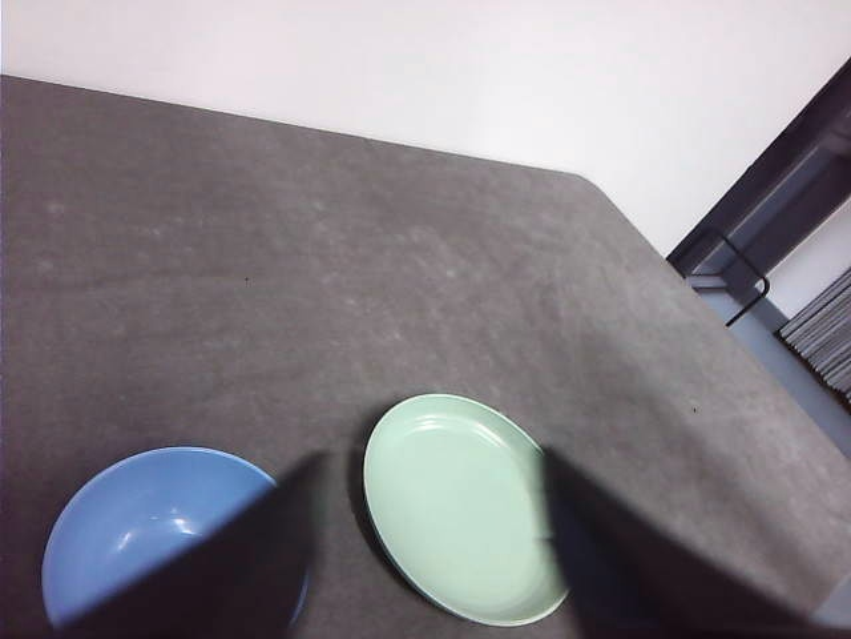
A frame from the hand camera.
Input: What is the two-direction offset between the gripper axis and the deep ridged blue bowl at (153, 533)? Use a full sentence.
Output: To center the deep ridged blue bowl at (153, 533) on the tool axis, the gripper moves 17.5 centimeters left and 18.3 centimeters down.
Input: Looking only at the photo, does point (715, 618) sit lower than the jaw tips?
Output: Yes.
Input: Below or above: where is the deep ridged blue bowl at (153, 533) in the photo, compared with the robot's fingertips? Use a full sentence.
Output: In the photo, the deep ridged blue bowl at (153, 533) is below the robot's fingertips.
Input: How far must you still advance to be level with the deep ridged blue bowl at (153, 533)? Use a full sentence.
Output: Along where the gripper points, the separation between its tips and the deep ridged blue bowl at (153, 533) is 19.9 centimeters.
